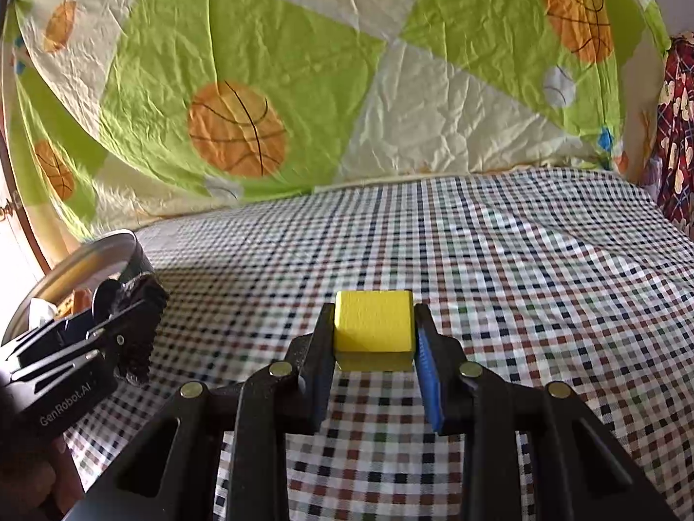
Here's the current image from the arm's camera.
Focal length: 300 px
The depth of the yellow cube at (373,322) relative to the checkered cloth at (557,274), from the camera's perspective: closer.
direction to move the checkered cloth at (557,274) to reach the yellow cube at (373,322), left or right: left
